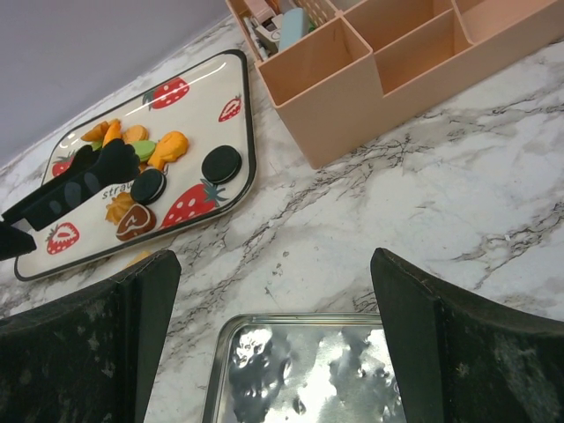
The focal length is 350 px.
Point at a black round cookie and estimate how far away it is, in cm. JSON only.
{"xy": [148, 186], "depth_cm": 40.8}
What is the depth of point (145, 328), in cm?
11.6
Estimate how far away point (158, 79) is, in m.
0.553
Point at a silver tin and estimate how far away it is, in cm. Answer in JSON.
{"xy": [231, 328], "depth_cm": 28.9}
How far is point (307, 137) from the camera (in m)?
0.299
